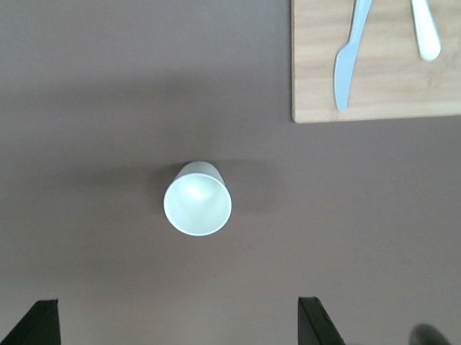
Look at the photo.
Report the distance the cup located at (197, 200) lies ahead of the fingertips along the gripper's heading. 0.348 meters
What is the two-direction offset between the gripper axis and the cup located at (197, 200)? right: 0.004 meters and down: 0.035 meters
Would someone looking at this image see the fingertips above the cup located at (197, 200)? no
